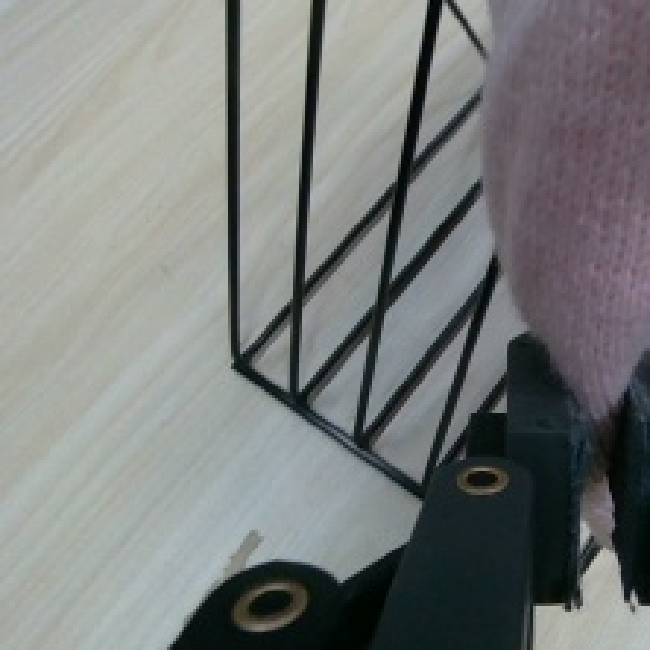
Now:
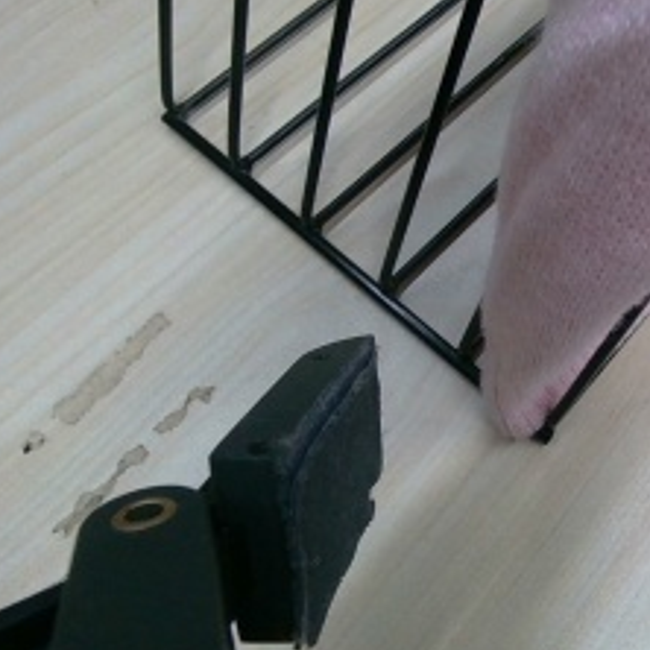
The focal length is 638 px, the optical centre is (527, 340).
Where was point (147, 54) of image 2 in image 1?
[211, 309]
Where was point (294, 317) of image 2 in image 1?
[357, 520]
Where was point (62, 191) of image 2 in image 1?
[163, 439]
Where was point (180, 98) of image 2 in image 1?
[241, 344]
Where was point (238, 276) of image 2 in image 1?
[309, 491]
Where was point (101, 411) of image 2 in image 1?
hidden
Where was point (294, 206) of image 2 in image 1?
[346, 426]
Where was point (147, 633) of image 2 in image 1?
on the gripper
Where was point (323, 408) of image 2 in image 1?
on the gripper
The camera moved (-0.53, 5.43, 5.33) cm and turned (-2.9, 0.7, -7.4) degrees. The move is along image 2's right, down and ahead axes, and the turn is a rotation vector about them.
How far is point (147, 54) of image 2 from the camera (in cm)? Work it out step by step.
In image 1: (211, 309)
Lens distortion: small
Without the rotation = (211, 309) rotated by (2.9, -0.7, 7.4) degrees = (208, 235)
Shift in y = 235 - 54 = 181 px
Pixels from centre = 235 - 340 = -105 px
Depth = (focal length × move down - pixels from centre × move ahead) / shift = (638 × 5.43 - (-105) × 5.33) / 181 = (3464.34 - (-559.65)) / 181 = 4023.99 / 181 = 22.2 cm
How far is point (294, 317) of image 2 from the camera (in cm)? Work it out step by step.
In image 1: (357, 520)
Lens distortion: small
Without the rotation = (357, 520) rotated by (2.9, -0.7, 7.4) degrees = (331, 463)
Shift in y = 463 - 317 = 146 px
Pixels from centre = 463 - 340 = 123 px
Depth = (focal length × move down - pixels from centre × move ahead) / shift = (638 × 5.43 - 123 × 5.33) / 146 = (3464.34 - 655.59) / 146 = 2808.75 / 146 = 19.2 cm
